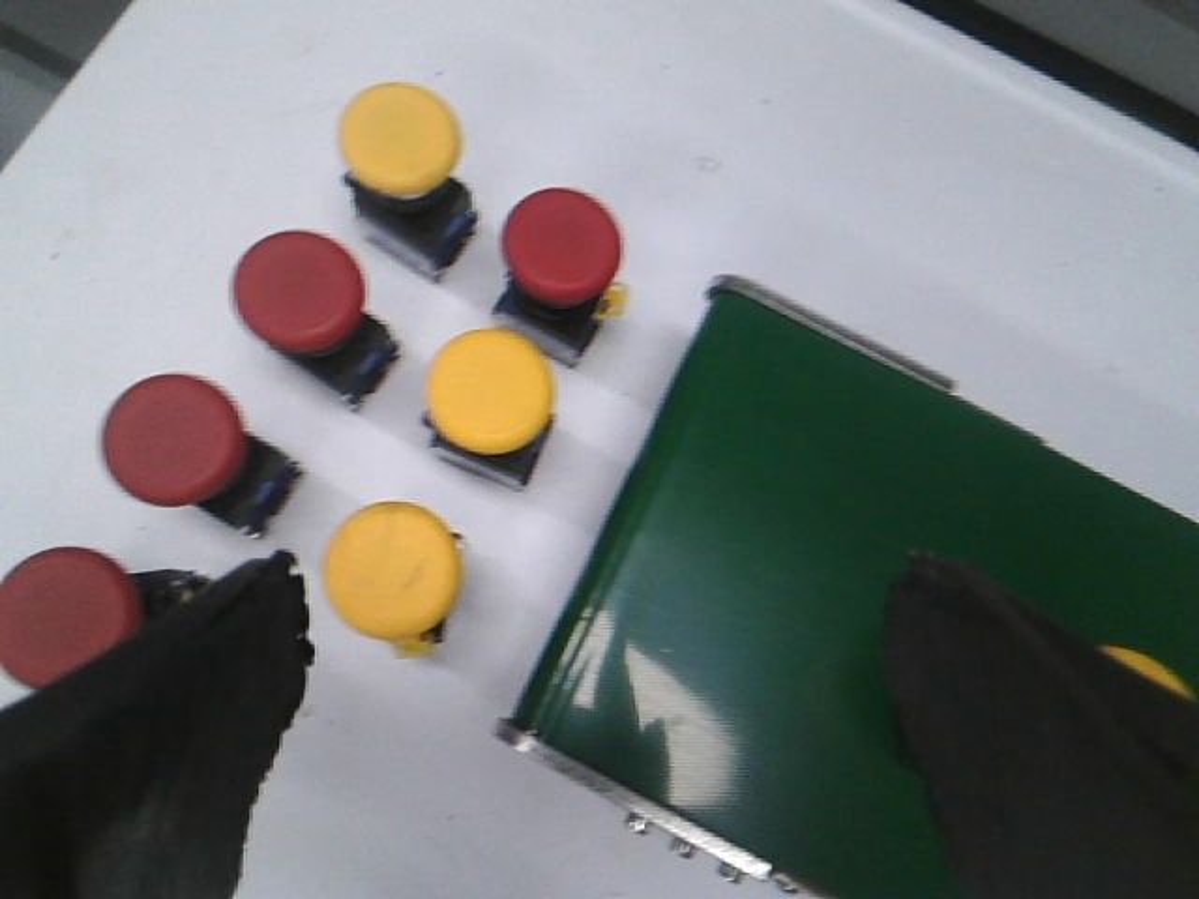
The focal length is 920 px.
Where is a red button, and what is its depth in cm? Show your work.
Position in the image: (173, 429)
Opposite edges: (143, 380), (203, 499)
Apparent span = sqrt((203 - 143)**2 + (499 - 380)**2) = 133 px
Actual span ~ 3.8 cm
Depth = focal length * actual span / apparent span = 920 * 3.8 / 133 = 26.3 cm
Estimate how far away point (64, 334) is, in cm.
33.8
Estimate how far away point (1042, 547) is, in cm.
28.3
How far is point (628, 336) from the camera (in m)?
0.360
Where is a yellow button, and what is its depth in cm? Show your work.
Position in the image: (401, 139)
Opposite edges: (340, 138), (459, 138)
Apparent span = 459 - 340 = 119 px
Actual span ~ 3.7 cm
Depth = focal length * actual span / apparent span = 920 * 3.7 / 119 = 28.6 cm
